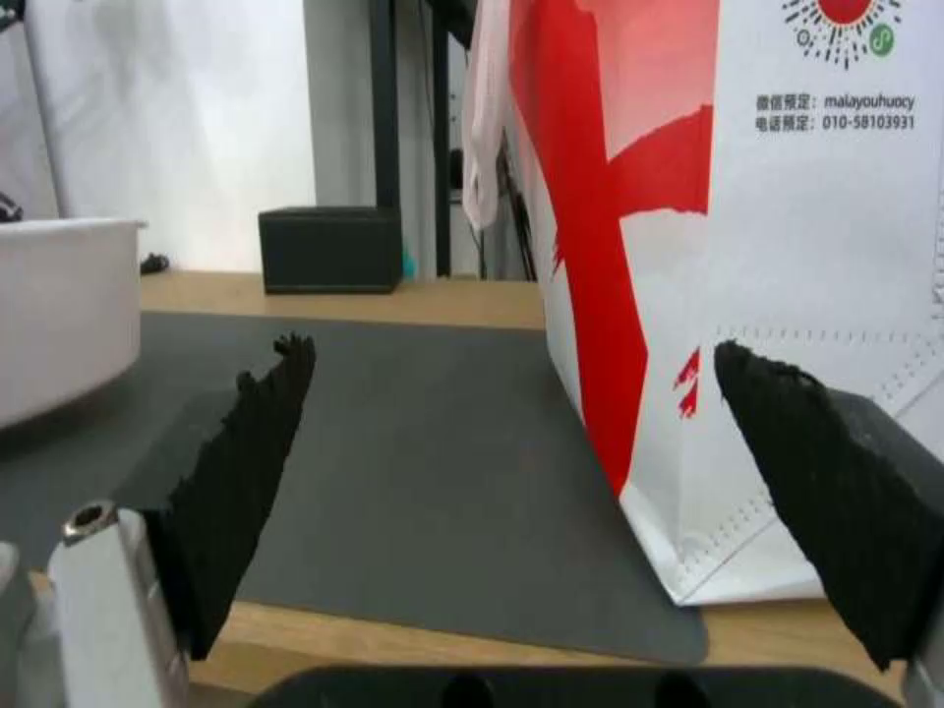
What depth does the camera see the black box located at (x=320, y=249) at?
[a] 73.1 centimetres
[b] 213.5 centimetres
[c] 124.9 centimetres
a
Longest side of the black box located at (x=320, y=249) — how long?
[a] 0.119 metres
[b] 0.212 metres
b
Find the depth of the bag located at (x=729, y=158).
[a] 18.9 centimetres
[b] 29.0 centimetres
a
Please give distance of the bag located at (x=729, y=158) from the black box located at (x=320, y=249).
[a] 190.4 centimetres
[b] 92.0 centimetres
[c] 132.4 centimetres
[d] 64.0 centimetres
d
